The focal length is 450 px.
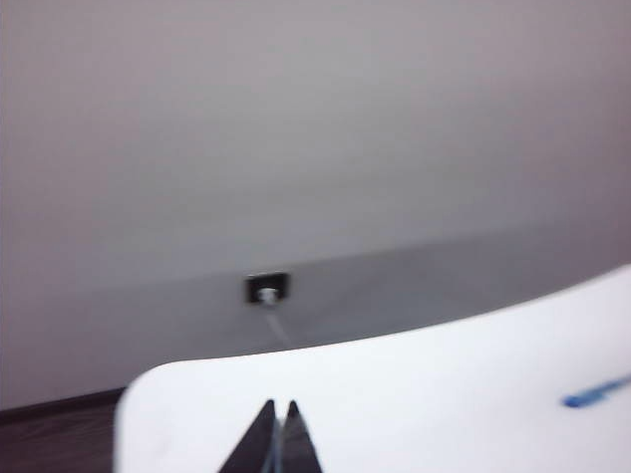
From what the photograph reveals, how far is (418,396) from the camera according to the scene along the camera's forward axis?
477mm

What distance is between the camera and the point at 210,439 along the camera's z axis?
43.2cm

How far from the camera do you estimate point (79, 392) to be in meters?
1.081

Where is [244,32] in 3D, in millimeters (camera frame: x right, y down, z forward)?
(-88, -255, 569)

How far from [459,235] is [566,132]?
0.923 ft

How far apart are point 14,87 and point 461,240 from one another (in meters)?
0.829

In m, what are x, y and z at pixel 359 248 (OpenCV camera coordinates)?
(0.090, 0.025, 0.923)

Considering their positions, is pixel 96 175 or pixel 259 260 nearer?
pixel 96 175

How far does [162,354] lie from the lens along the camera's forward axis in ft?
3.400

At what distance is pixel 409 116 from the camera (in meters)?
0.724

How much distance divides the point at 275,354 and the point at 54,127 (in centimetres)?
41.8

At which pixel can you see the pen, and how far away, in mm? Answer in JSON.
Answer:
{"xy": [599, 392], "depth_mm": 493}

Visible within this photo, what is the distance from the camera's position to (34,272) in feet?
2.569

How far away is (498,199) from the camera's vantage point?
925 mm

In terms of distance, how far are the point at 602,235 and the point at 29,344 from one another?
4.289 ft

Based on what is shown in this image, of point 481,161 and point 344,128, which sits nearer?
point 344,128

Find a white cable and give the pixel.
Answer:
[268, 293]

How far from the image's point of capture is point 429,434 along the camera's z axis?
44.9 centimetres

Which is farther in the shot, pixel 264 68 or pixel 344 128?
pixel 344 128
